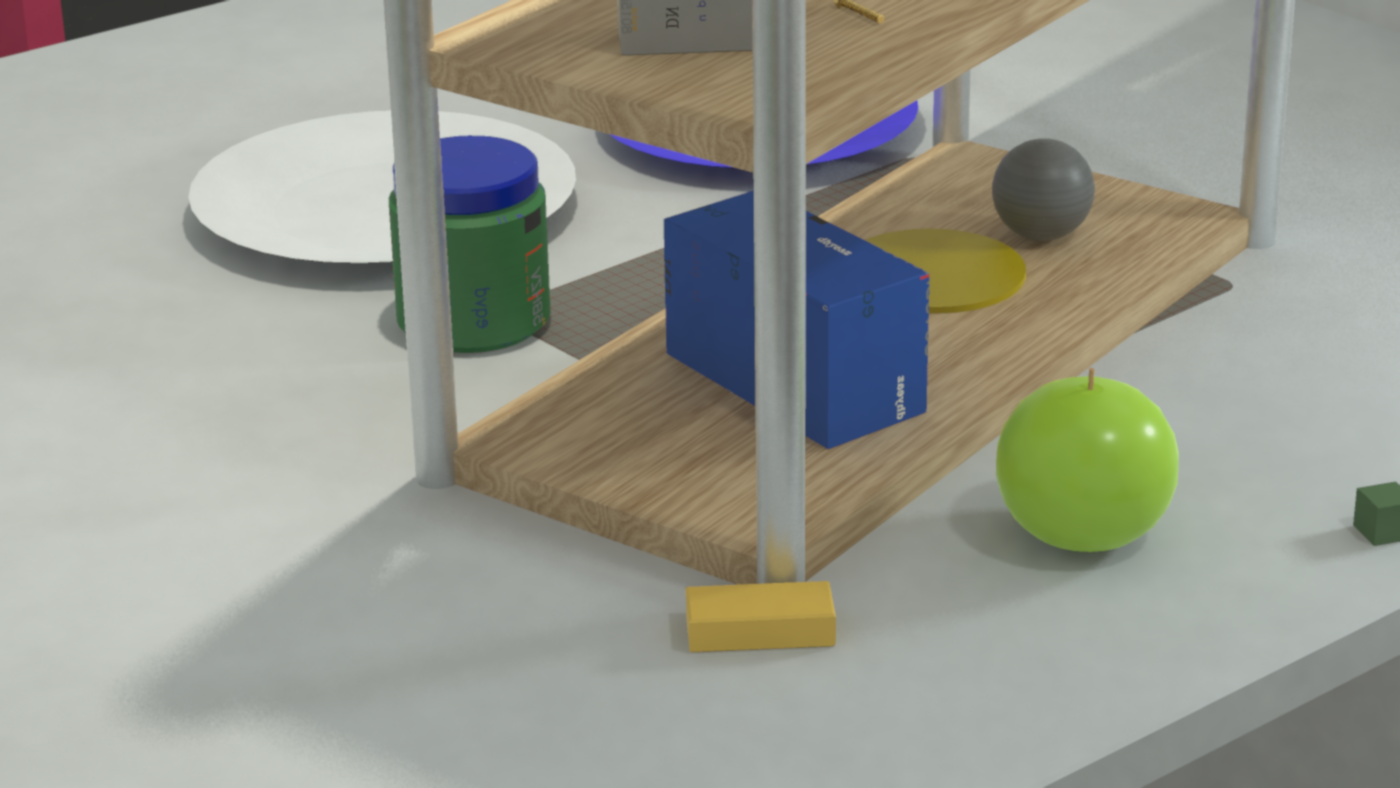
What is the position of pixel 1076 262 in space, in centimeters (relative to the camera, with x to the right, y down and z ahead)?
(20.6, -7.2, 162.3)

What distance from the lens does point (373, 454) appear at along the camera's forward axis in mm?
1476

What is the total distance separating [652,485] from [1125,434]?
22.7 centimetres

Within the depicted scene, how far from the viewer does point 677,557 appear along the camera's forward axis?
1375mm

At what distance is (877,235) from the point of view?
1649 millimetres

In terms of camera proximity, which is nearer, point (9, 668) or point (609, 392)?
point (9, 668)

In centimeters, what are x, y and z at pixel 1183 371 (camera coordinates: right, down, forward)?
(25.2, -1.2, 154.3)

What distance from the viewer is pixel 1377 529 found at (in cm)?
137.6

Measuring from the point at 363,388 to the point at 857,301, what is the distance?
0.285 metres

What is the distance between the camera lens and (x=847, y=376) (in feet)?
4.672

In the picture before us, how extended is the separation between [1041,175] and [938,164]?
14.3 cm

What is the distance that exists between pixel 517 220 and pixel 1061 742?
45.8 cm

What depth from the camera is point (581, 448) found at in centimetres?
144.0

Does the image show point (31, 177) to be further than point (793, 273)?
Yes

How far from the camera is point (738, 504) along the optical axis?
1.389 m

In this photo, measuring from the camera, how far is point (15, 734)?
125.8 cm

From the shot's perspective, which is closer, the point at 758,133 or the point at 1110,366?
the point at 758,133
